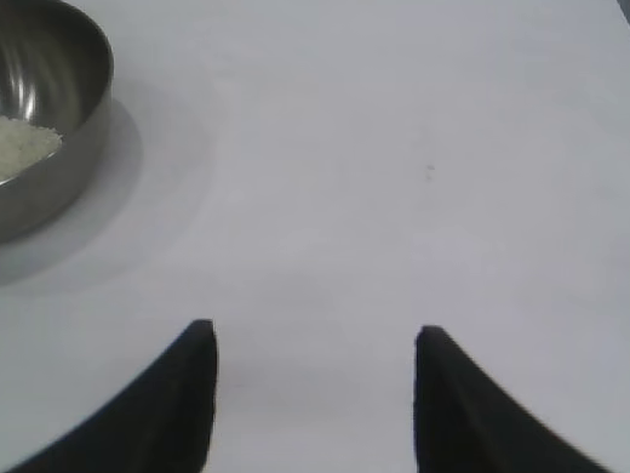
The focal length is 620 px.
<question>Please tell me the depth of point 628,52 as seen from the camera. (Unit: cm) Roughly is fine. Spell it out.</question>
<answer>fifty-five centimetres</answer>
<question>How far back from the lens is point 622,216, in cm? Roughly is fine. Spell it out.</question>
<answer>forty-three centimetres</answer>
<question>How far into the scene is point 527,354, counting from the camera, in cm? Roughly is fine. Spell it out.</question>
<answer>thirty-seven centimetres</answer>
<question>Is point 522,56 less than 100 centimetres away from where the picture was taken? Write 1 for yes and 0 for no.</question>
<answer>1</answer>
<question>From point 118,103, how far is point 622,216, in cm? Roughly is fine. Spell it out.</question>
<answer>thirty-nine centimetres</answer>
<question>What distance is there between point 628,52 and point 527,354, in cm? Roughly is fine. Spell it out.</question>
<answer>thirty-three centimetres</answer>
